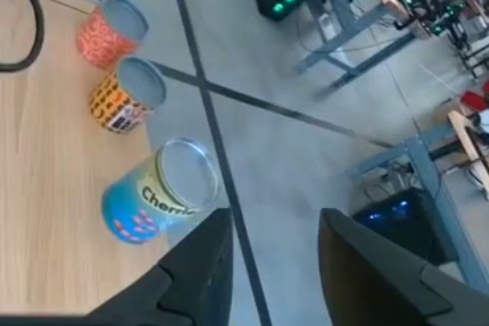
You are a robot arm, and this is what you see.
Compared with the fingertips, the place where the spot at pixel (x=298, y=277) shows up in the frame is lower.
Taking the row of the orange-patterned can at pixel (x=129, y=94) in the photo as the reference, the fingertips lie below it.
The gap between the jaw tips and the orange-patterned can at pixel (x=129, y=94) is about 34cm.
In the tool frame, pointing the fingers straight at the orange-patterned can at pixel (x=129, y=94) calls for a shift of 11cm left and 3cm down.
